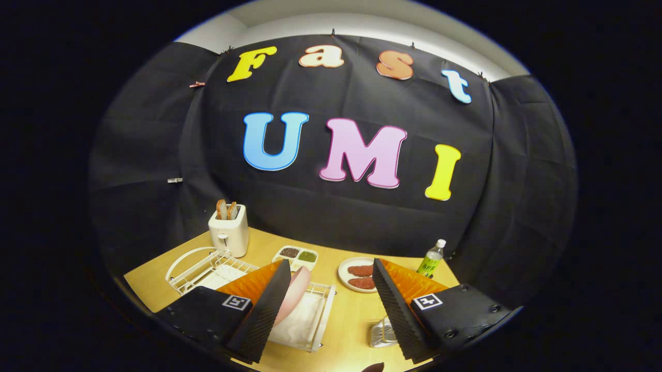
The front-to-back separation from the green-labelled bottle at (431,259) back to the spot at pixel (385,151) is 23 cm.
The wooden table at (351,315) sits 34 cm from the camera.
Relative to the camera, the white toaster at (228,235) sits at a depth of 46 cm.
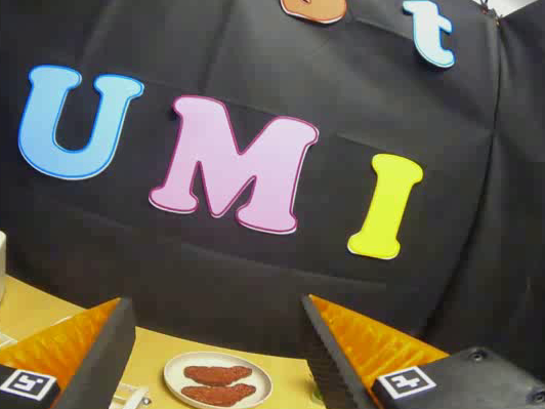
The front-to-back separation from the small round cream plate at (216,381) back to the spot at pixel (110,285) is 21 cm.
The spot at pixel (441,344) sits 84 cm from the camera.
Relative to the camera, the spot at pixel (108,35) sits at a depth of 68 cm.
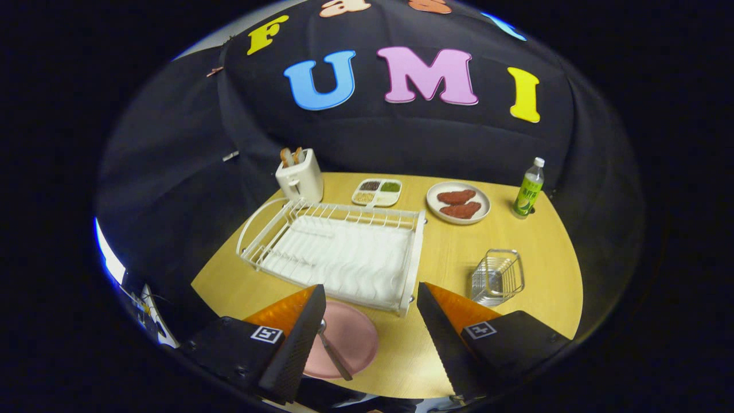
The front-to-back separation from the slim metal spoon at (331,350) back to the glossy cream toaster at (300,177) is 29 cm.
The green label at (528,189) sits 39 cm from the camera.
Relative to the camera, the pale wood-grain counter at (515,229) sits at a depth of 42 cm.
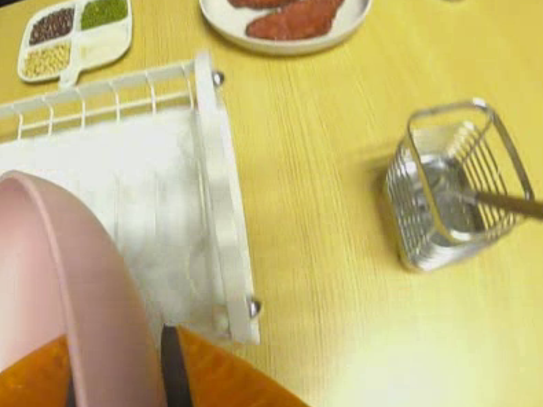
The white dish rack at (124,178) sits 39 cm from the camera.
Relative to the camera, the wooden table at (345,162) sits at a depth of 40 cm.
